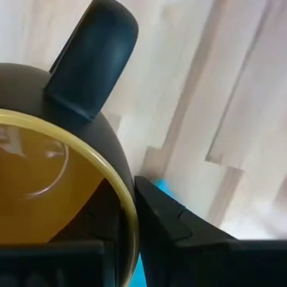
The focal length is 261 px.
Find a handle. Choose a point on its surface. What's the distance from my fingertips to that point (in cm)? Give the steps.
Where the fingertips would meet: at (131, 188), depth ≈ 10.9 cm
Handle: at (92, 56), depth ≈ 8.7 cm
Ahead = object depth − fingertip depth = 8.7 − 10.9 = -2.2 cm
Right of the fingertips ≈ -1.6 cm
Down from the fingertips ≈ -4.8 cm
Total distance = √(ahead² + right² + down²) = √((-2.2)² + (-1.6)² + (-4.8)²) = 5.5 cm
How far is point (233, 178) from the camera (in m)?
0.253
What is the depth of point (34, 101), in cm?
7.9
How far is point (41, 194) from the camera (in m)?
0.151
